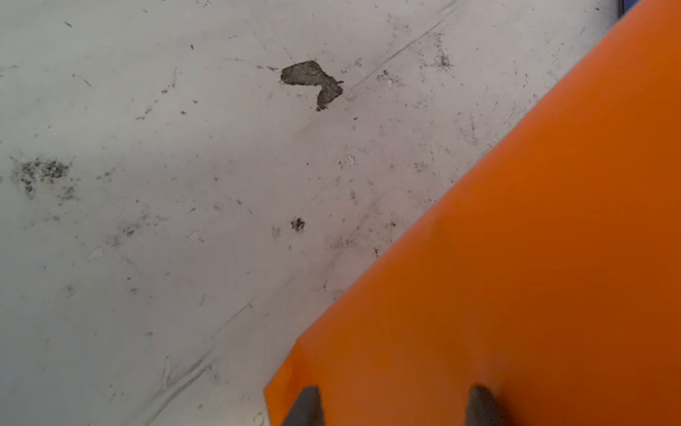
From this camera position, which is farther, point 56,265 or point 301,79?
point 301,79

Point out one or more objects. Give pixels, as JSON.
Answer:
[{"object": "paper", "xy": [624, 234]}]

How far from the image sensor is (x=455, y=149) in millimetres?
271

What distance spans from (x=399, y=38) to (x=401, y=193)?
93mm

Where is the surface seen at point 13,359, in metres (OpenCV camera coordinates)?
(-0.105, 0.043, 0.185)

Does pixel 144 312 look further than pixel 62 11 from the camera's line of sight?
No

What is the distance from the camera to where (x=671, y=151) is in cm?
6.3

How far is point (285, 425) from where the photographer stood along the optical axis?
0.297 feet

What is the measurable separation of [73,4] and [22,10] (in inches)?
0.75

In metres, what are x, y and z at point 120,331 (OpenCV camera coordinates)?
(-0.077, 0.037, 0.197)

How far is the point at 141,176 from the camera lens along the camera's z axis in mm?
214

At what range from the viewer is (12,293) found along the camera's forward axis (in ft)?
0.623

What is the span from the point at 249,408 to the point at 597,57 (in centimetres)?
17.2

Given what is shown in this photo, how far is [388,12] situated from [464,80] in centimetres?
6.1

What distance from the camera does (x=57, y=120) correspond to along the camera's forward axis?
0.691 feet

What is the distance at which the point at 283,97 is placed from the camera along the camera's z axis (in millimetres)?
246

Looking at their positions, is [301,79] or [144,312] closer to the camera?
[144,312]

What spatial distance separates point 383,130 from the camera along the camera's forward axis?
0.853 ft
